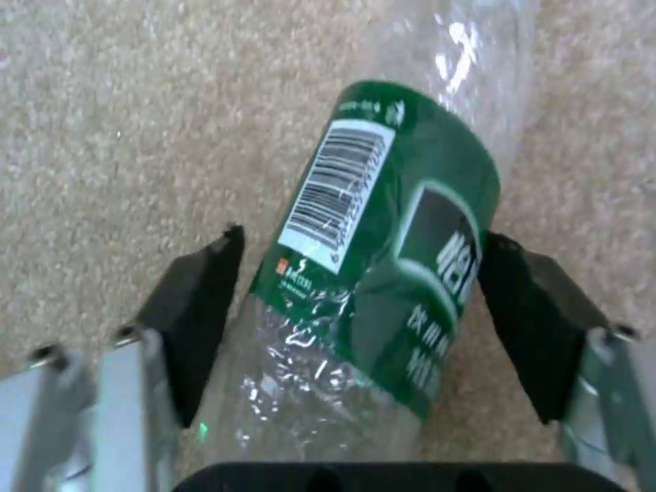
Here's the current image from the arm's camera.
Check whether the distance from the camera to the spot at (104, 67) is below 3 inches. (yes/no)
no
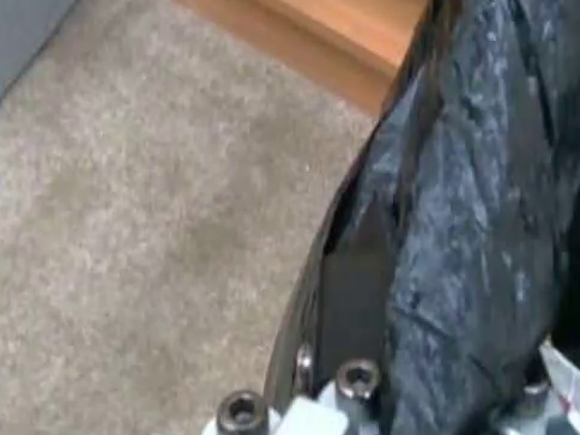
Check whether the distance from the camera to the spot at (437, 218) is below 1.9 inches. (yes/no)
no
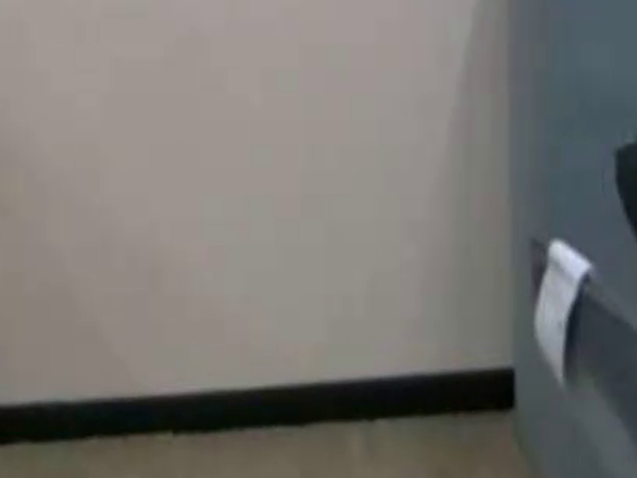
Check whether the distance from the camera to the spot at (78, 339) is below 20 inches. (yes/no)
no
